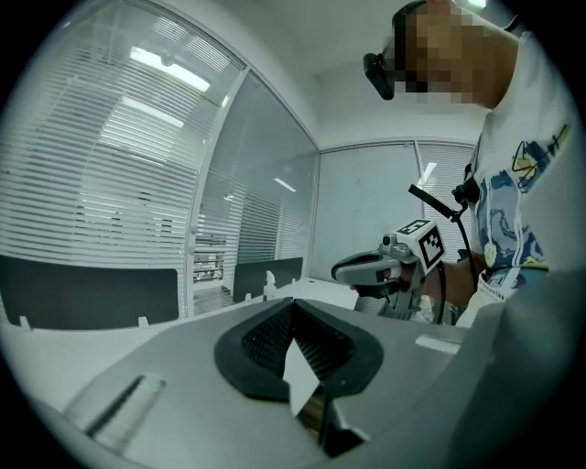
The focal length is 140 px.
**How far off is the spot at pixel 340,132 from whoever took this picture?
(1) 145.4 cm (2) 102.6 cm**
1

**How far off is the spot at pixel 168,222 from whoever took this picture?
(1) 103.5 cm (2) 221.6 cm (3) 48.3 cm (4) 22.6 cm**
3

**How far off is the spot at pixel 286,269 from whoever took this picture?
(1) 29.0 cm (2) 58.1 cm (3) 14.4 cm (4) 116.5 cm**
4

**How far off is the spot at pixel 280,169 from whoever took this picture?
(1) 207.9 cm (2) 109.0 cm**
2

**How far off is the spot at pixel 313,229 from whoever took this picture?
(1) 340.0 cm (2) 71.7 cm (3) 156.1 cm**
3

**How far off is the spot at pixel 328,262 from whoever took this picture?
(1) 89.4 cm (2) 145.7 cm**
2

